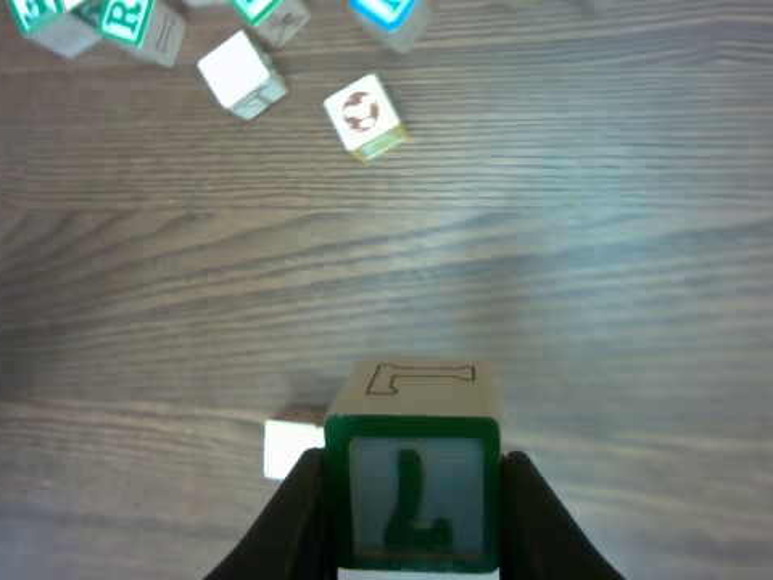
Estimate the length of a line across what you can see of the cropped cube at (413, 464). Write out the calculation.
Physical size ≈ 2.7 cm
Edges: (328, 462), (498, 467)
Size in the image = √((498 - 328)² + (467 - 462)²) = 170 px
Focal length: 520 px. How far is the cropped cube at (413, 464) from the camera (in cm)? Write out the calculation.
Distance = focal length · physical size / size in the image = 520 · 2.7 / 170 = 8.3 cm
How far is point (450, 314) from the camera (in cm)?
29.6
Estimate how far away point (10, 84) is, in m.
0.33
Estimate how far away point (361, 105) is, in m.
0.27
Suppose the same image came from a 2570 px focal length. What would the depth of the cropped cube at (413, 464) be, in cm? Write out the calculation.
Distance = focal length · physical size / size in the image = 2570 · 2.7 / 170 = 40.8 cm
